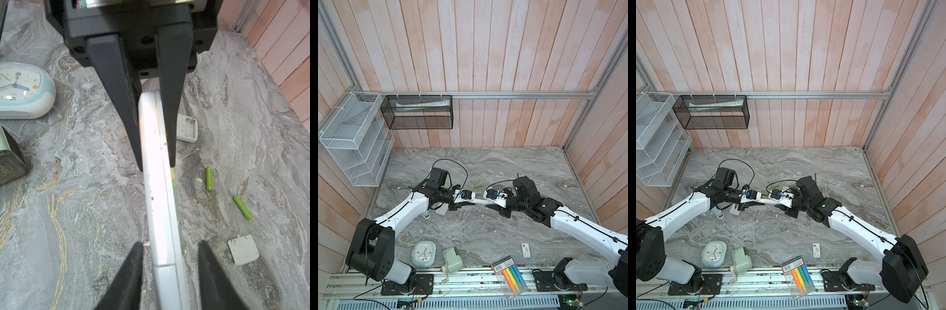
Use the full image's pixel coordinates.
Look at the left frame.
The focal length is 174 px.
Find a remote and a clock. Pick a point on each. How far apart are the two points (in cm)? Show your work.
Remote: at (162, 214), depth: about 8.8 cm
Clock: at (13, 89), depth: about 26.6 cm
Offset in the image plane: about 26.4 cm
Depth offset = 26.6 - 8.8 = 17.8 cm
Distance = sqrt(offset in the image plane^2 + depth offset^2) = sqrt(26.4^2 + 17.8^2) = 31.8 cm
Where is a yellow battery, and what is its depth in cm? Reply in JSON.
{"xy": [172, 173], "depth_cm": 9.9}
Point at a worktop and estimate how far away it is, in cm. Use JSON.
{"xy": [84, 209], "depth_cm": 25.2}
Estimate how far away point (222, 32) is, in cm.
61.7
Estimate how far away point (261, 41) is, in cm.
61.6
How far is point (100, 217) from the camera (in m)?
0.253
